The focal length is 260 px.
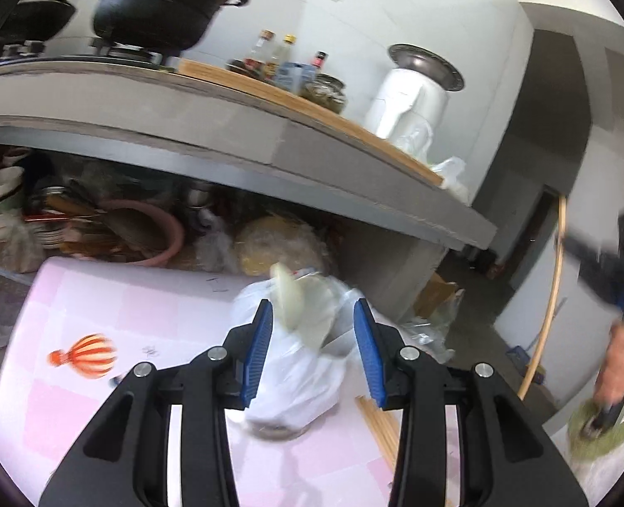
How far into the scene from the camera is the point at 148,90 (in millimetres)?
176

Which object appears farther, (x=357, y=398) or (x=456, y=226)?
(x=456, y=226)

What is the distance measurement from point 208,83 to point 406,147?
455 mm

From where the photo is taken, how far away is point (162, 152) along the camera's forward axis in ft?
0.812

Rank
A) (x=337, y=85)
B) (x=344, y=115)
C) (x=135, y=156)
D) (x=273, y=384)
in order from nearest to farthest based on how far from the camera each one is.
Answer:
1. (x=273, y=384)
2. (x=135, y=156)
3. (x=337, y=85)
4. (x=344, y=115)

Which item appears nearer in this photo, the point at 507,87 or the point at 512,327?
the point at 507,87

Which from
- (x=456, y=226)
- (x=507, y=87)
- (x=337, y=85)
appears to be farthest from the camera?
(x=507, y=87)

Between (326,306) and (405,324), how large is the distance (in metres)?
0.663

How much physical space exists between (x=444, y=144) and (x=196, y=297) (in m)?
1.209

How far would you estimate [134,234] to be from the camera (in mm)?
432

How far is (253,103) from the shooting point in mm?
226

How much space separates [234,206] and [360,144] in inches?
18.49

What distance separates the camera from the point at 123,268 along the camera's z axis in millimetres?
326

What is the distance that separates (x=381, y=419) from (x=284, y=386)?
24.0cm

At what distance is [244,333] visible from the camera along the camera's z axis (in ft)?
0.288

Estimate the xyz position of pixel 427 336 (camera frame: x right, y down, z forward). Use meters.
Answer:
(0.389, 0.283, 0.771)

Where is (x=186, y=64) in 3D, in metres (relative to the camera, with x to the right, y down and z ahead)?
(-0.129, -0.189, 0.182)

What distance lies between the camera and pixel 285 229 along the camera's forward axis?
55.5 cm

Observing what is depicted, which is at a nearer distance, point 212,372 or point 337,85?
point 212,372

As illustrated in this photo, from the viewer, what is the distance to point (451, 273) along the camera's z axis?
3098mm

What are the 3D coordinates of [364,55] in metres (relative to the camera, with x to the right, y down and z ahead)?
(0.185, -0.701, 0.693)

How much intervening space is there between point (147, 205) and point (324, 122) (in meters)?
0.524

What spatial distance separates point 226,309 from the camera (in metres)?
0.377
